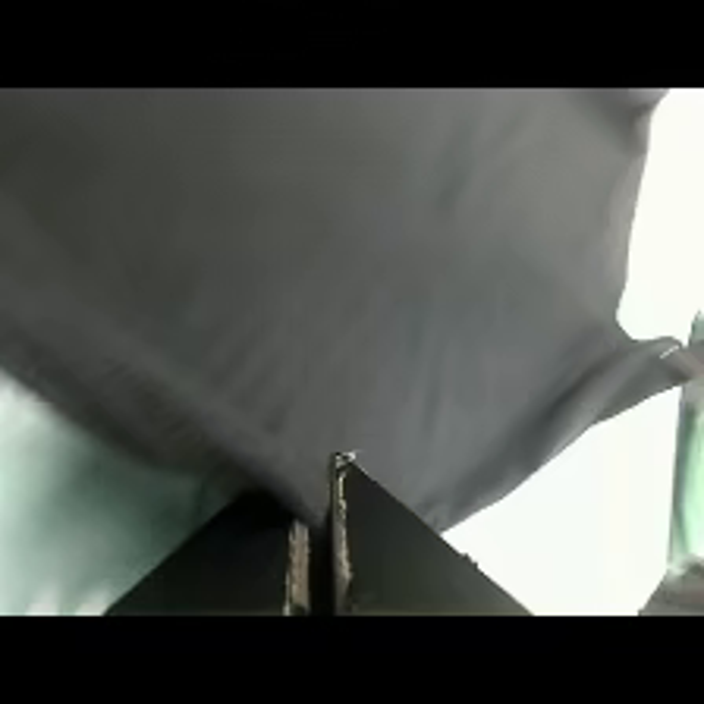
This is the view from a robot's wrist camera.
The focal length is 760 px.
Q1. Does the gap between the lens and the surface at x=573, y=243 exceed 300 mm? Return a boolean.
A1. true

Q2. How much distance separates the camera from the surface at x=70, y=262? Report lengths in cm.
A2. 22.0 cm

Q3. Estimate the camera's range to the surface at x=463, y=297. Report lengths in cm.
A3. 42.4 cm

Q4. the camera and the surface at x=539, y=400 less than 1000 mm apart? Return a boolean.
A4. true

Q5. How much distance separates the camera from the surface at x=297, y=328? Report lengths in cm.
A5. 31.3 cm

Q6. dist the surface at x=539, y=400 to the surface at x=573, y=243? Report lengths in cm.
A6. 11.5 cm

